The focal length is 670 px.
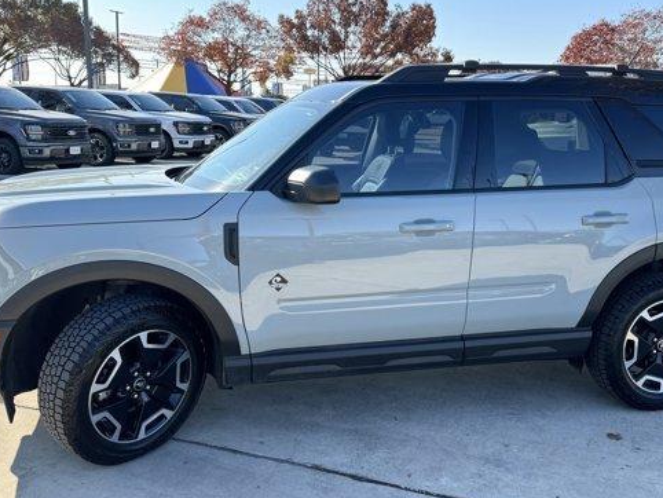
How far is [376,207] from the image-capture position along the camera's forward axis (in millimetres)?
3237

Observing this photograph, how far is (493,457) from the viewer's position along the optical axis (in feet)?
10.7

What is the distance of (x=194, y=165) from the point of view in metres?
3.96

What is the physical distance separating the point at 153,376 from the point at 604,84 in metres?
2.82

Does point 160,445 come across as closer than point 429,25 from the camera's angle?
Yes

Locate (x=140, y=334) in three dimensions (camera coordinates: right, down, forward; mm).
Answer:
(-872, 394, 3101)

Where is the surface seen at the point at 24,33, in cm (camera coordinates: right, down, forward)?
(-1607, -1126, 3543)

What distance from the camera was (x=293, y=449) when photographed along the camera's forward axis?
332 centimetres

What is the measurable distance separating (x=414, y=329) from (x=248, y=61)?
43.4 m

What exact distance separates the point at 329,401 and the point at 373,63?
3657 cm

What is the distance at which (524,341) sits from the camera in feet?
11.7

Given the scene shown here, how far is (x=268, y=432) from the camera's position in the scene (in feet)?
11.4

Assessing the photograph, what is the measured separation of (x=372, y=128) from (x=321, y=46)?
36.6 metres

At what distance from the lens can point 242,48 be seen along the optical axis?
1737 inches

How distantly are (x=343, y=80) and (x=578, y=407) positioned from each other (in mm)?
2332

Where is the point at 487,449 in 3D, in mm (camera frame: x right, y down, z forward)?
(775, 994, 3329)

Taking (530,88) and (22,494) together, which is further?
(530,88)

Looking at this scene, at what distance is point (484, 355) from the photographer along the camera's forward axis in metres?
3.52

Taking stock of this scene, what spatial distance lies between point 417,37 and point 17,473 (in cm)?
3831

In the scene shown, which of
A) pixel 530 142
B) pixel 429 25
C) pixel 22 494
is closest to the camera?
pixel 22 494

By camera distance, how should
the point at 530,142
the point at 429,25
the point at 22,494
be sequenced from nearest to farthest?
the point at 22,494, the point at 530,142, the point at 429,25

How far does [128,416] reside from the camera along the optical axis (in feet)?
10.5
